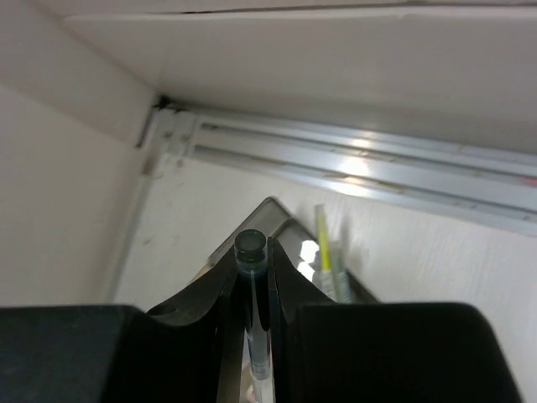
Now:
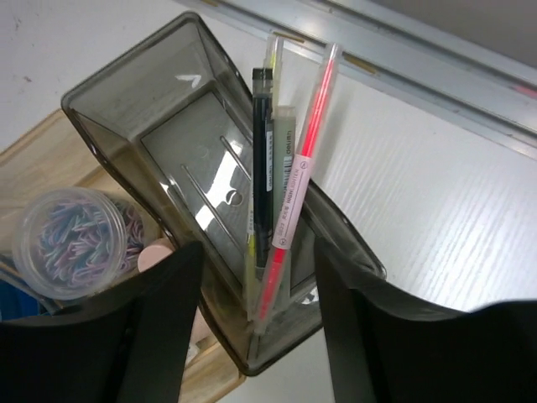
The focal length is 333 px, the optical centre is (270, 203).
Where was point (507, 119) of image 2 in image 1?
[518, 208]
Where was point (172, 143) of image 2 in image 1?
hidden
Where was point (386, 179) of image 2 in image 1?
[428, 270]
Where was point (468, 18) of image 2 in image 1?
[466, 139]
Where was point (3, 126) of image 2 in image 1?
[165, 268]
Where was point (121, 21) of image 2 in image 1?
[227, 191]
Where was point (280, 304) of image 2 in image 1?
hidden
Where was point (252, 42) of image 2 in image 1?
[312, 188]
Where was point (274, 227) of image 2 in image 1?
hidden
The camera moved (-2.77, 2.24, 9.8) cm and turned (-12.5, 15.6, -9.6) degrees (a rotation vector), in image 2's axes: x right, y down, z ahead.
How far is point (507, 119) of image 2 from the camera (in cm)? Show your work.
In image 1: (518, 208)
Lens distortion: small
With the camera's turn undone = (518, 208) rotated by (12.5, -15.6, 9.6) degrees = (402, 168)
Parallax in x = 402 - 507 = -105 px
Pixels from centre = 402 - 270 = 132 px
Depth = (focal length * move right - pixels from centre * move ahead) / parallax = (333 * (-2.77) - 132 * 9.8) / (-105) = (-922.41 - 1293.6) / (-105) = -2216.01 / (-105) = 21.1 cm
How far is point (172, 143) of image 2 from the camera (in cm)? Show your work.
In image 1: hidden, so can't triangulate
Depth by eye ~ 22.0 cm
